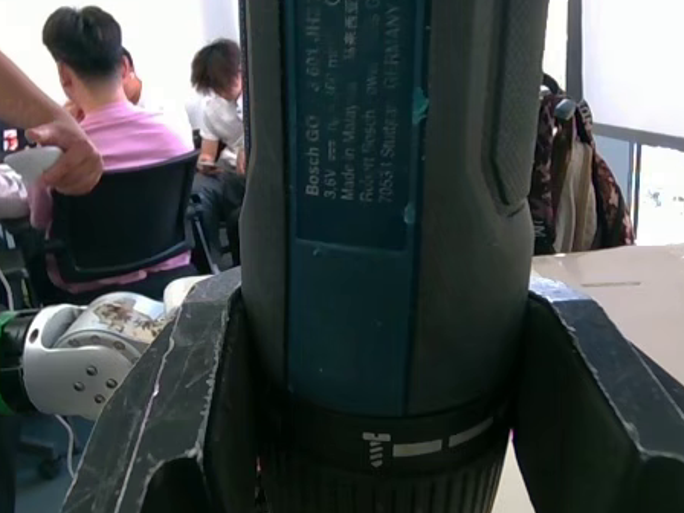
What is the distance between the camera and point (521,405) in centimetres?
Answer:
8.2
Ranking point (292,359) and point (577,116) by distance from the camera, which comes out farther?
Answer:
point (577,116)
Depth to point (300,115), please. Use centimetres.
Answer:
6.2
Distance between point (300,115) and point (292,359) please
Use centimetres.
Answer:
3.0
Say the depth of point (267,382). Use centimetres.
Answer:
7.7
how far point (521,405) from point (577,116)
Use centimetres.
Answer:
94.1
